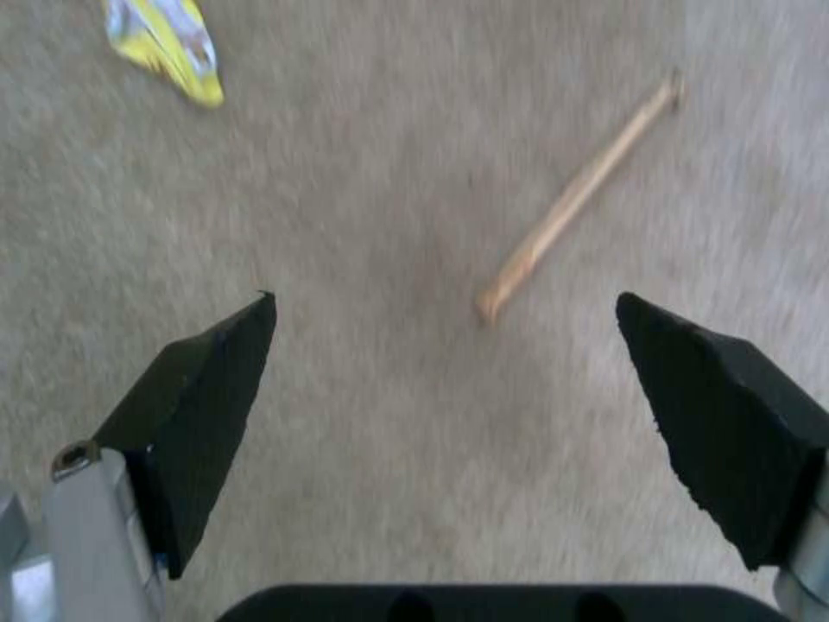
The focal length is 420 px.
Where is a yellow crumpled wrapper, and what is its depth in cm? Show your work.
Location: (169, 42)
Endpoints: (118, 53), (216, 53)
Apparent size = 216 - 118 = 98 px
Actual size ~ 7.5 cm
Depth = focal length * actual size / apparent size = 420 * 7.5 / 98 = 32.1 cm
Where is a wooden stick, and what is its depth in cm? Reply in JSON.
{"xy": [575, 198], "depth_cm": 37.2}
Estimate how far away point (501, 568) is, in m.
0.369
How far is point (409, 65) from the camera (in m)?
0.357
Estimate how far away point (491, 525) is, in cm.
36.7
